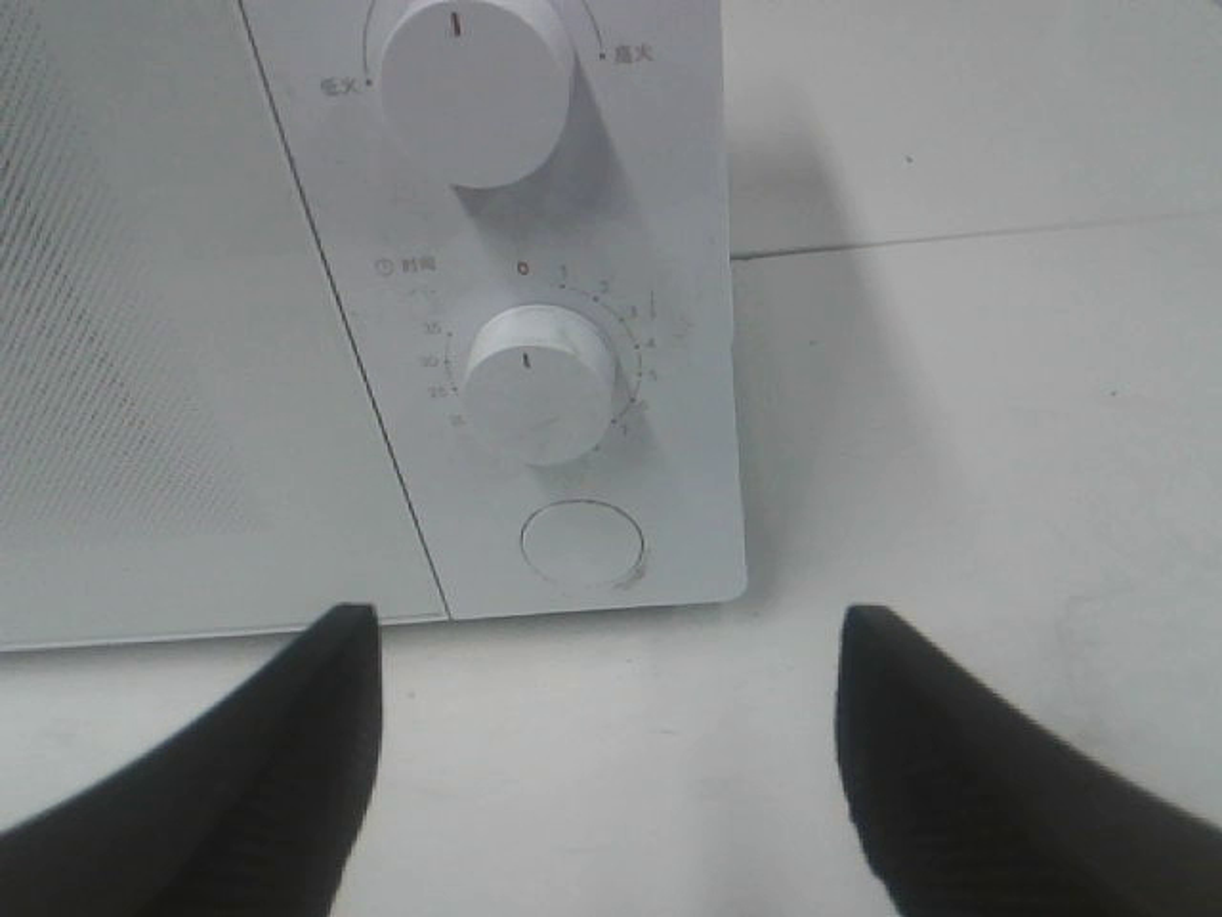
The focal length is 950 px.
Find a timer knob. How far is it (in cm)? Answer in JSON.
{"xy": [539, 379], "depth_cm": 22.0}
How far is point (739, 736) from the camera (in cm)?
27.1
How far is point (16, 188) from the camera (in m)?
0.217
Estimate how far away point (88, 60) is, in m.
0.198
